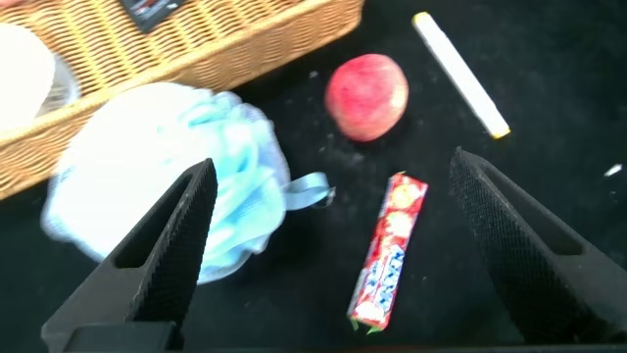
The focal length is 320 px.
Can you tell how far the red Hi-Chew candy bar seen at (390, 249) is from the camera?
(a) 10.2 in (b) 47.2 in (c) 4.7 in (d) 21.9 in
a
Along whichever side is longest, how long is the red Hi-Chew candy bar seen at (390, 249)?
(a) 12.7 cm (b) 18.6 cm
a
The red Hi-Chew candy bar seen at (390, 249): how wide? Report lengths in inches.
1.1 in
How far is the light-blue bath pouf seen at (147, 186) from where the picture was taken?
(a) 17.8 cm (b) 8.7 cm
a
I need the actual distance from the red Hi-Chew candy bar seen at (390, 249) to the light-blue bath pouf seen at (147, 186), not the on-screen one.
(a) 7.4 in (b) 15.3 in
a
